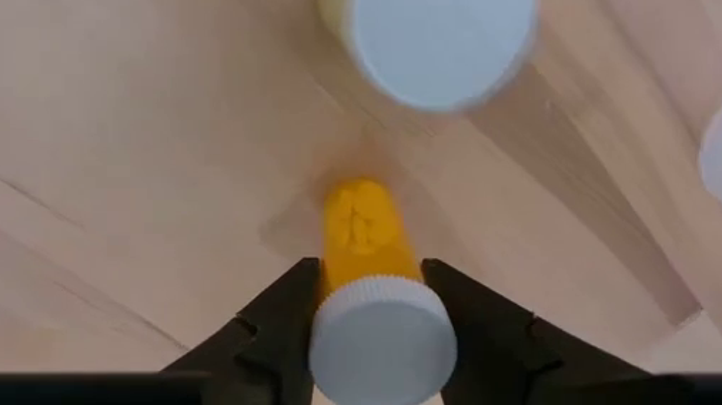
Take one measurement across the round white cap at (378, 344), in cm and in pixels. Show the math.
Real size ≈ 2.4 cm
Edges: (311, 344), (455, 344)
Size in pixels = 455 - 311 = 144 px
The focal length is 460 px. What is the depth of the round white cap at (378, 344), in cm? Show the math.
Distance from the camera = focal length · real size / size in pixels = 460 · 2.4 / 144 = 7.7 cm
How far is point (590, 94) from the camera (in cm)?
13.5
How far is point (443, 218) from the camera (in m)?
0.145
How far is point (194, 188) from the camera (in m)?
0.132
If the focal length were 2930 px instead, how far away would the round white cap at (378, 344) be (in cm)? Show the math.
Distance from the camera = focal length · real size / size in pixels = 2930 · 2.4 / 144 = 48.8 cm
